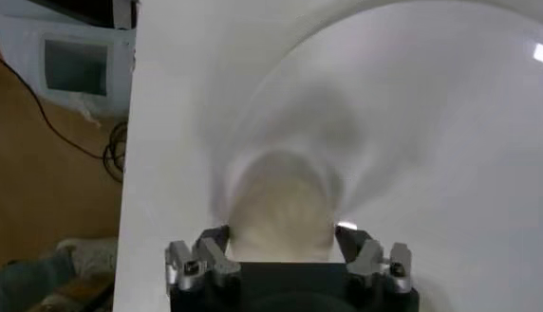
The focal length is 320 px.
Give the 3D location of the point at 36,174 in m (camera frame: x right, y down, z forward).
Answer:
(-0.784, 0.063, 1.035)

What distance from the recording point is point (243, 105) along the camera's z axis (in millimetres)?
259

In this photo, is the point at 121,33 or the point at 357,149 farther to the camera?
the point at 121,33

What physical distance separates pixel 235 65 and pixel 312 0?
0.261 ft

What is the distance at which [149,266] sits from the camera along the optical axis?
10.61 inches

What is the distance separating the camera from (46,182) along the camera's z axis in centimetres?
103.4

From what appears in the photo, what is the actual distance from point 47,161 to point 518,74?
4.005 feet

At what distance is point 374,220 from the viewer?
0.252 meters

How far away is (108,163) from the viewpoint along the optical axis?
3.339 feet

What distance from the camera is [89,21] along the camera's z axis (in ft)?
2.437

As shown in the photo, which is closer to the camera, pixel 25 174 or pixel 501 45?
pixel 501 45

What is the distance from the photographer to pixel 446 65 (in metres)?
0.233

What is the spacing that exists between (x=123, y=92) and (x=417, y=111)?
75.5cm

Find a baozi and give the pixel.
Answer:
(280, 212)

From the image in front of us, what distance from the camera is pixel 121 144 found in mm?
1014

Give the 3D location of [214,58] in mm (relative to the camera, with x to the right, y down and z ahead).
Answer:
(-47, -80, 259)

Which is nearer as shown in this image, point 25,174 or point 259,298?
point 259,298

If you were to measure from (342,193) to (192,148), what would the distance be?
12.9 centimetres
